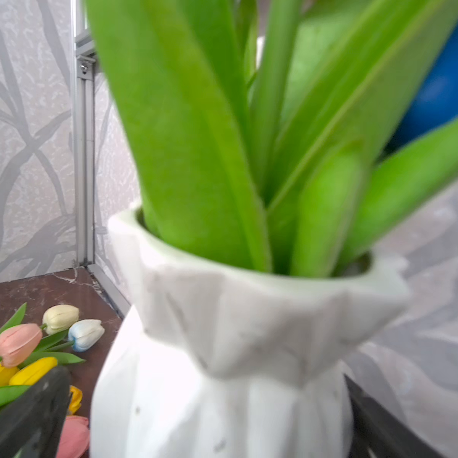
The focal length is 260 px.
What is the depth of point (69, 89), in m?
0.504
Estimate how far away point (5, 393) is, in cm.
23.3
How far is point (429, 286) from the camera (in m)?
0.150
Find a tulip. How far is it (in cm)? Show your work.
Location: (18, 339)
Edges: (5, 330), (29, 354)
Size in the image = √((29 − 5)² + (354 − 330)²) = 34 px
True size ≈ 3.5 cm
Depth = focal length × true size ÷ size in the image = 260 × 3.5 ÷ 34 = 26.8 cm
